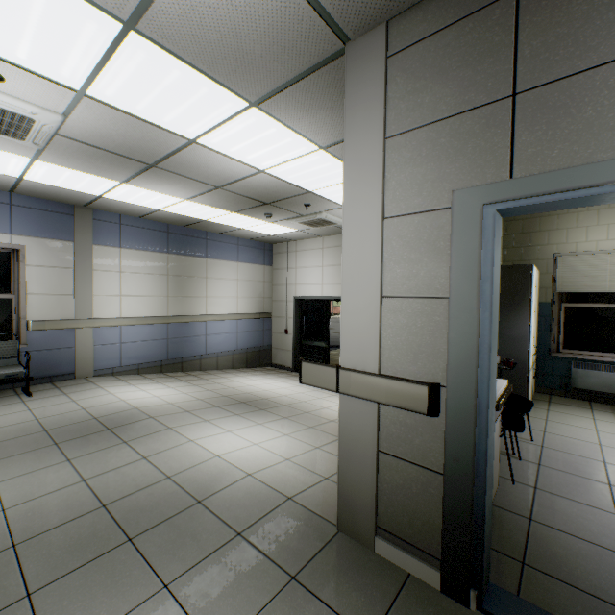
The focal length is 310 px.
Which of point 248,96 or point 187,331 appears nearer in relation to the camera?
point 248,96

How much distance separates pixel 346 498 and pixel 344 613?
0.59 metres

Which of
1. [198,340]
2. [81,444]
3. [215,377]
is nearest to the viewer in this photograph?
[81,444]

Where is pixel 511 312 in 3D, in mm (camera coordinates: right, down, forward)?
(2897, 75, 4363)

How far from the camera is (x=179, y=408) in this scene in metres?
4.55

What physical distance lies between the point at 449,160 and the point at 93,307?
6.73 metres

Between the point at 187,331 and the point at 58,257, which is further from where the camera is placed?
the point at 187,331

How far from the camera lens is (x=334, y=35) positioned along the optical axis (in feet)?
6.44

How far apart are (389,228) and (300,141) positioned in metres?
2.01

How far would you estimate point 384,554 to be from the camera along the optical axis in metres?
1.92

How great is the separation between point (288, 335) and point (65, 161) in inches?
258

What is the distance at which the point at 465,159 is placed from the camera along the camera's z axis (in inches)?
63.5

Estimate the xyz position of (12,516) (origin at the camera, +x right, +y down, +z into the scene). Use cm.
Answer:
(-214, 151, 222)

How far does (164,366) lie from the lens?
7195mm

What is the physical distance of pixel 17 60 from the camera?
7.26ft

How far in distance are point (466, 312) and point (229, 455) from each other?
2.69m

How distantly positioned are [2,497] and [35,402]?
2705mm

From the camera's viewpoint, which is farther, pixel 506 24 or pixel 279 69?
pixel 279 69

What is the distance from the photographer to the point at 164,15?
1846 mm

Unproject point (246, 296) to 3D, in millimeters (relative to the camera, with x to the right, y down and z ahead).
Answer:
(-1784, -323, 8992)

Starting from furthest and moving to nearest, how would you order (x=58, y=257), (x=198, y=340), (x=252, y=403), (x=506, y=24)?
(x=198, y=340)
(x=58, y=257)
(x=252, y=403)
(x=506, y=24)

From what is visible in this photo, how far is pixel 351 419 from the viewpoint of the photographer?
81.0 inches

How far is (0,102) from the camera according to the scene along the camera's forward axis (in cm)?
262
